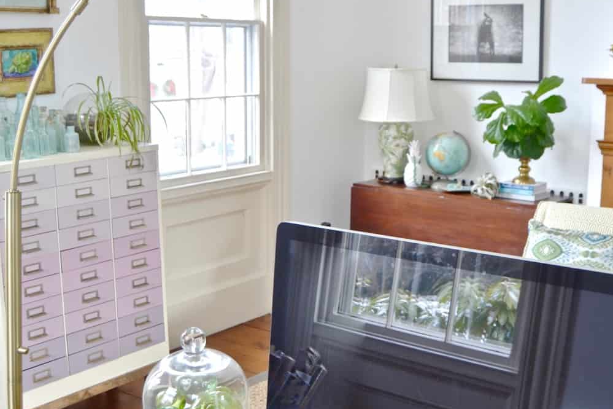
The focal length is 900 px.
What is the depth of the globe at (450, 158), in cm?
493.0
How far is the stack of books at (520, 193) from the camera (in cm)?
459.8
